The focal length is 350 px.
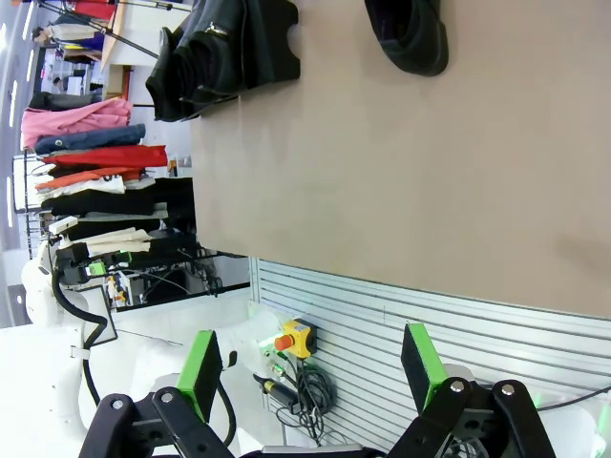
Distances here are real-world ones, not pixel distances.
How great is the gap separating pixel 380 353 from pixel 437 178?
43.8 centimetres

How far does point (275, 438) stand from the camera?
3.613 ft

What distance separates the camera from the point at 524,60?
1.018 ft

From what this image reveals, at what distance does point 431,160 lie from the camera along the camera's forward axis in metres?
0.43

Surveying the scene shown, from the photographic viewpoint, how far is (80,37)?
2978 mm

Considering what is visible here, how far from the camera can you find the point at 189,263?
3.41m

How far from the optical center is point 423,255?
1.520 ft

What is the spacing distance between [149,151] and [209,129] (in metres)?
1.25

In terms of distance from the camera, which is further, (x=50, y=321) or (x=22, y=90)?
(x=22, y=90)

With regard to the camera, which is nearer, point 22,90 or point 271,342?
point 271,342

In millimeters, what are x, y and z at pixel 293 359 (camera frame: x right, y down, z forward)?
(-33, 341, 914)

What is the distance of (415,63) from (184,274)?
3.64 m

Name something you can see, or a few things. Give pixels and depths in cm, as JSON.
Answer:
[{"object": "stand", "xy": [276, 37], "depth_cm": 55.4}]

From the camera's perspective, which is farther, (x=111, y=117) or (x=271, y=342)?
(x=111, y=117)

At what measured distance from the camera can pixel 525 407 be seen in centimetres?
8.1

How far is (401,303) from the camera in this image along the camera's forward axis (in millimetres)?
664

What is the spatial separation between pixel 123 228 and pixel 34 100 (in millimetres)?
973

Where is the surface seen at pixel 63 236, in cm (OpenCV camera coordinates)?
(-53.3, 0.2, 63.5)
